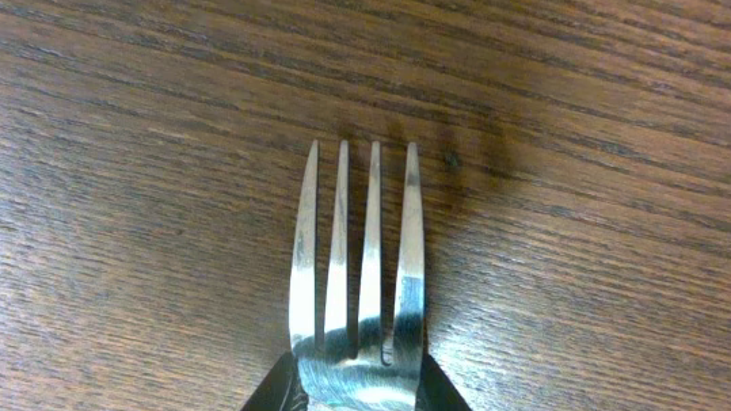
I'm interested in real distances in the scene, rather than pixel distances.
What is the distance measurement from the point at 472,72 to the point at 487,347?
0.057 m

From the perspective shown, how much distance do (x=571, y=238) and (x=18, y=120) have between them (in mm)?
109

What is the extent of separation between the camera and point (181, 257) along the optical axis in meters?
0.088

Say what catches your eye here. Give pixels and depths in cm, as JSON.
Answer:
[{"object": "steel fork", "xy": [408, 255], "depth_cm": 8.8}]

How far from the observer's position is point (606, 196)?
0.086 meters

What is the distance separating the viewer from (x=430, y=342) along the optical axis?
0.311 feet

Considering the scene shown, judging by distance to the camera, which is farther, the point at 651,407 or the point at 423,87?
the point at 651,407

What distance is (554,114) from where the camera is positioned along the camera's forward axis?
8.1cm

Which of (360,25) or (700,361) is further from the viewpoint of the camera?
(700,361)

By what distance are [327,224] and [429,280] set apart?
0.024 meters

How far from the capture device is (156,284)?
0.090m

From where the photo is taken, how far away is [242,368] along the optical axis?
0.096m

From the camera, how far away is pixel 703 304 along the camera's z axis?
0.093 m

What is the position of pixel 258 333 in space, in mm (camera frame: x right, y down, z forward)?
(-23, 27, 94)

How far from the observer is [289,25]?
0.251ft

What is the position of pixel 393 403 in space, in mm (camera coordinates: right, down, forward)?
(6, 43, 94)

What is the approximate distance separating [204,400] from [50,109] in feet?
0.226

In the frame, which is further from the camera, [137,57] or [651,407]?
[651,407]
